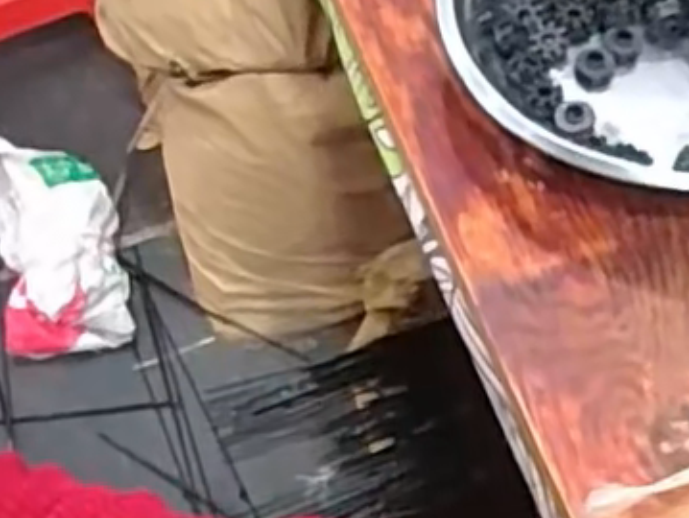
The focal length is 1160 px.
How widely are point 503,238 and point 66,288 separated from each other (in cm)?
86.3

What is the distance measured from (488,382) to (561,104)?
14.4cm

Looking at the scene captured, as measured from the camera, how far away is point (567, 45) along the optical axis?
0.587 m

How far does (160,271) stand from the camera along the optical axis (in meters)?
1.442

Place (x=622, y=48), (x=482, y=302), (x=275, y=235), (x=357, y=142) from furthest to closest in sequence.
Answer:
(x=275, y=235) → (x=357, y=142) → (x=622, y=48) → (x=482, y=302)

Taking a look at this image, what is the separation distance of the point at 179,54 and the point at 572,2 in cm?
61.1

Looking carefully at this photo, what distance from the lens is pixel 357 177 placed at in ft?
3.642

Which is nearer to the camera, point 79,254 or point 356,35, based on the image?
point 356,35

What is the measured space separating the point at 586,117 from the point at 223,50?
57.6 centimetres

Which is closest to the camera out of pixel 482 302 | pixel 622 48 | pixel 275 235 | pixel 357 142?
pixel 482 302

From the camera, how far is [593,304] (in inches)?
20.67

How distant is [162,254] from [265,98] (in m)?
0.405

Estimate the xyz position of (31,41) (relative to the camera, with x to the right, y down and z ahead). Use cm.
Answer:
(-44.5, -31.0, 161.6)

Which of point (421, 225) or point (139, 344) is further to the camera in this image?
point (139, 344)

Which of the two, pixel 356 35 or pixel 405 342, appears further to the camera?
pixel 405 342

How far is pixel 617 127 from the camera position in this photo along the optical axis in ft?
1.843

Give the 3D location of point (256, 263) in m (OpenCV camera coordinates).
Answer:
(-0.099, 0.005, 1.292)

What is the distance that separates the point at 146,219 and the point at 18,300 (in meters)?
0.195

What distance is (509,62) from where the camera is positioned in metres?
0.578

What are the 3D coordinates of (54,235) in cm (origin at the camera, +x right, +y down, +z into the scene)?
(-34.2, -2.8, 135.2)

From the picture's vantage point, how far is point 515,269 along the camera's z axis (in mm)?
531

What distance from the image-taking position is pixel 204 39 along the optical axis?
3.586 ft

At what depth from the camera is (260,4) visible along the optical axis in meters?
1.028
